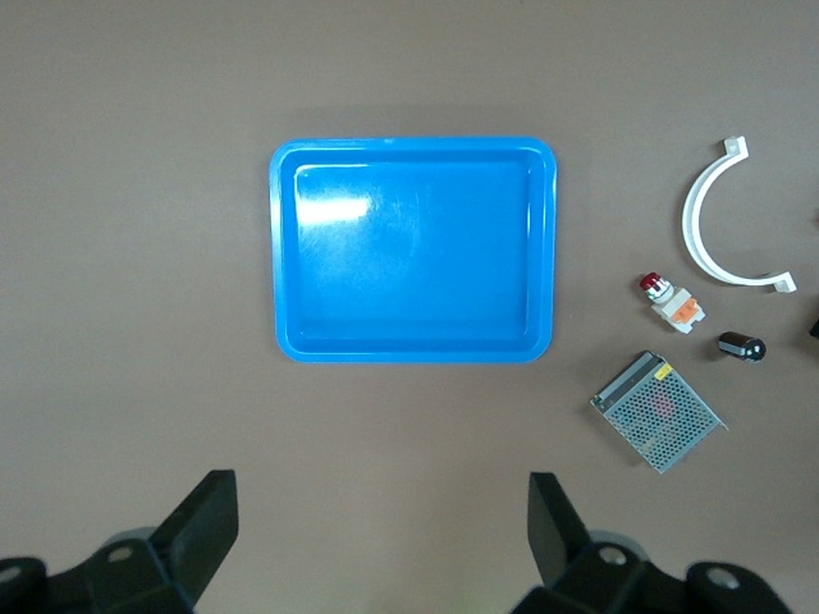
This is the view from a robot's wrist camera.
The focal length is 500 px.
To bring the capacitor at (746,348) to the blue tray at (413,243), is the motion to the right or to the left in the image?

left

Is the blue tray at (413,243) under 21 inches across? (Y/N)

Y

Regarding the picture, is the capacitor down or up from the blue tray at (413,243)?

down

